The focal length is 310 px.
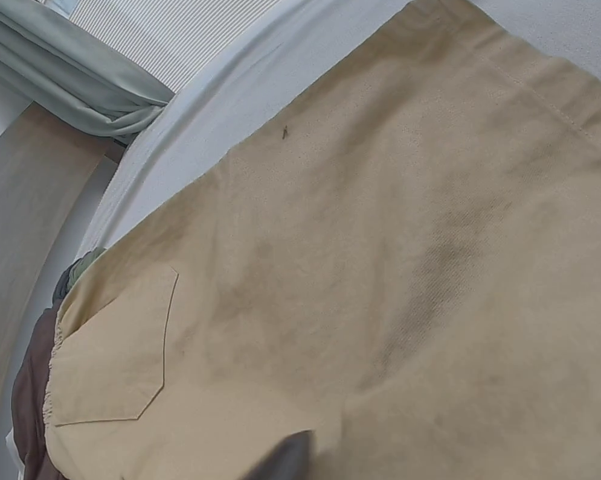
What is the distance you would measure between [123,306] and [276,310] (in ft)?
0.588

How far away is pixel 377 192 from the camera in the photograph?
0.438 ft

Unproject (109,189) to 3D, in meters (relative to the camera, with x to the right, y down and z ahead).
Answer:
(-0.674, -0.186, 1.038)

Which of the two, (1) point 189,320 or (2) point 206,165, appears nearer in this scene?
(1) point 189,320

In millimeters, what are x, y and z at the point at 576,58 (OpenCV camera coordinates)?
(117, -86, 95)

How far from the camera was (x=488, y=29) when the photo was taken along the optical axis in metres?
0.133

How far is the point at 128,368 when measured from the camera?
197 millimetres

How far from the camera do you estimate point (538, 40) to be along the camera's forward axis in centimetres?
11.5

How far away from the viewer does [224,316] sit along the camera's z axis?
175 mm

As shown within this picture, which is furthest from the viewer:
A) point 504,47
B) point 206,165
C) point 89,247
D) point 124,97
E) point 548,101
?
point 124,97

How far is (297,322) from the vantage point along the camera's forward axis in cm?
13.6

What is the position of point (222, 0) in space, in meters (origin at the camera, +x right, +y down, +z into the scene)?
(-0.318, -0.885, 1.020)

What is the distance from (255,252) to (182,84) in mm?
1378

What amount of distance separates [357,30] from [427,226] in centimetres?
24.8

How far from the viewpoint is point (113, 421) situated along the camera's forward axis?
18.0cm

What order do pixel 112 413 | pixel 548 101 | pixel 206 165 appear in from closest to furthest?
pixel 548 101 < pixel 112 413 < pixel 206 165

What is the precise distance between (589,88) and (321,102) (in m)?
0.145

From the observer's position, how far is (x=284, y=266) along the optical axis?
147 mm

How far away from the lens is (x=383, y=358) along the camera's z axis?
0.361 ft

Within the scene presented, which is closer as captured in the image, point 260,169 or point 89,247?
point 260,169

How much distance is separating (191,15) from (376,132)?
1298mm

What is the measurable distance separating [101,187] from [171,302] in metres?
1.257

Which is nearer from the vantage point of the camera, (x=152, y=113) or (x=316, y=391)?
(x=316, y=391)
